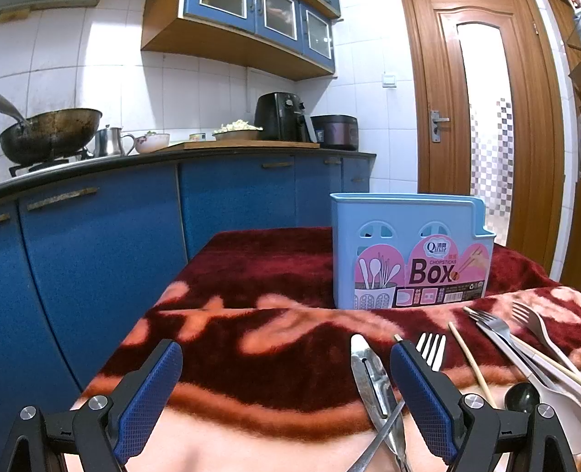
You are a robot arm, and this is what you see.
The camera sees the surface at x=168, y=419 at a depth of 0.136 m.
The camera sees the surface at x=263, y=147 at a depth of 0.825 m.
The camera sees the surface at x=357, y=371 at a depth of 0.179 m.
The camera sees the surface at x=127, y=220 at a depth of 0.532 m.
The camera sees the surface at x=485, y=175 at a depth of 1.230 m.
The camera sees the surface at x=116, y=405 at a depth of 0.060 m.
